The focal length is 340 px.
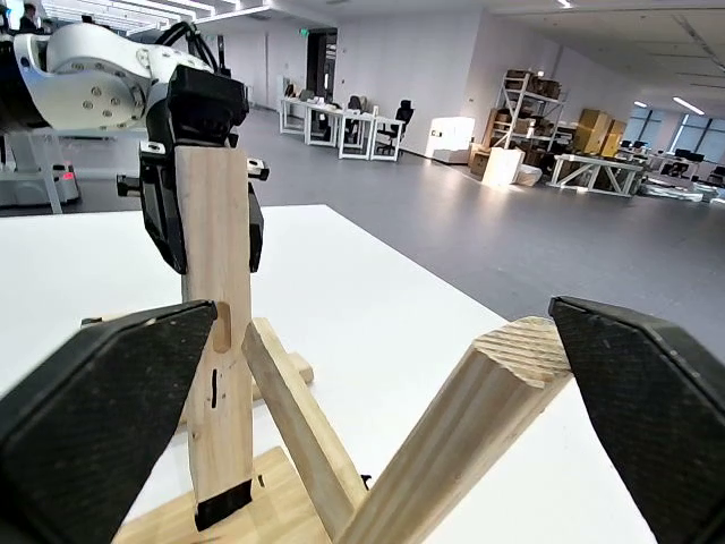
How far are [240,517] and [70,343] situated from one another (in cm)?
23.7

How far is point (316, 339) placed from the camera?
0.43 meters

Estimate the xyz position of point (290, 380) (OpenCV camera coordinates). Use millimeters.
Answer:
(-45, 48, 180)

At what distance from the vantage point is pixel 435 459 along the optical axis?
0.11 meters

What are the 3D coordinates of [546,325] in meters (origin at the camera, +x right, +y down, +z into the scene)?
(0.048, 0.010, 0.097)

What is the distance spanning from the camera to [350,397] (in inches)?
13.95

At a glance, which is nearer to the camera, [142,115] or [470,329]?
[142,115]

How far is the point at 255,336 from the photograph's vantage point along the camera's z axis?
20.6cm

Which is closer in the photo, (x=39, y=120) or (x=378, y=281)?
(x=39, y=120)

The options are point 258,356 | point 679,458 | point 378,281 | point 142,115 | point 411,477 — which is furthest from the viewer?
point 378,281

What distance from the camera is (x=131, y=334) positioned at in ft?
0.22

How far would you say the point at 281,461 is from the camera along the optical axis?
27.8 centimetres

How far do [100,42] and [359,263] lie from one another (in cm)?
44.5

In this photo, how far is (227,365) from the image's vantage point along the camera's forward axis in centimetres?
22.1

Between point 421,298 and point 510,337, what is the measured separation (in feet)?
1.49

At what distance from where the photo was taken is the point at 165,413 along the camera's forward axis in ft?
0.25

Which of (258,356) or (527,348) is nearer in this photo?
(527,348)

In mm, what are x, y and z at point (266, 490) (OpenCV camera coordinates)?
(-83, 151, 258)

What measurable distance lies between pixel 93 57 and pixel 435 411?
12.20 inches

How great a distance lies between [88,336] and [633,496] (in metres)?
0.11

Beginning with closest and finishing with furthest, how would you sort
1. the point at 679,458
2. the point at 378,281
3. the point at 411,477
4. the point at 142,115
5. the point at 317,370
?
1. the point at 679,458
2. the point at 411,477
3. the point at 142,115
4. the point at 317,370
5. the point at 378,281

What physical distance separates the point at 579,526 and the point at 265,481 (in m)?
0.24

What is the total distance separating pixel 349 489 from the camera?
148 millimetres
